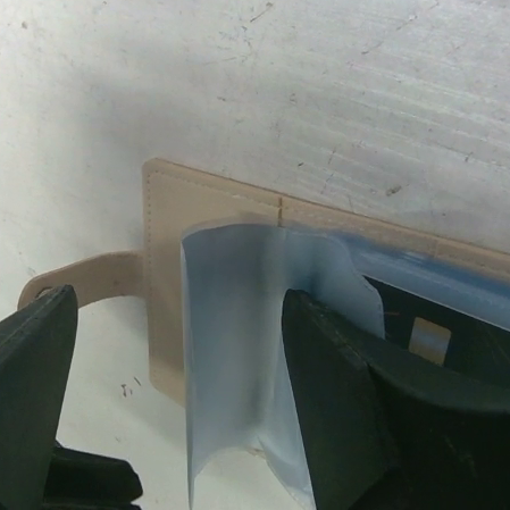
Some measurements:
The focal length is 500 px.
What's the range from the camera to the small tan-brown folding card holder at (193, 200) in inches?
6.7 in
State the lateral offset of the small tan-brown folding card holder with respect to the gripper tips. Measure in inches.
Right: 0.2 in
